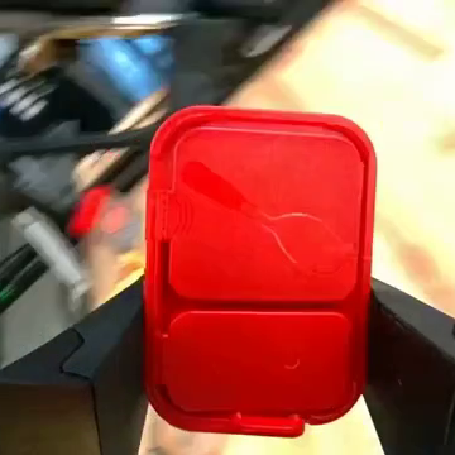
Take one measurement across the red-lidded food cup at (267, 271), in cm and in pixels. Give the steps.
Actual span ≈ 4.7 cm
Opposite edges: (145, 266), (369, 277)
Span in the image = √((369 − 145)² + (277 − 266)²) = 224 px
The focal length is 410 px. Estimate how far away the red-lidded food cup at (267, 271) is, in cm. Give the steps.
Depth = focal length × actual span / span in the image = 410 × 4.7 / 224 = 8.6 cm
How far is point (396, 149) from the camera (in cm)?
39.7
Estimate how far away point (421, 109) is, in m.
0.399
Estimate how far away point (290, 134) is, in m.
0.085
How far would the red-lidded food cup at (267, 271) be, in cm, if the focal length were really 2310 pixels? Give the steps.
Depth = focal length × actual span / span in the image = 2310 × 4.7 / 224 = 48.5 cm
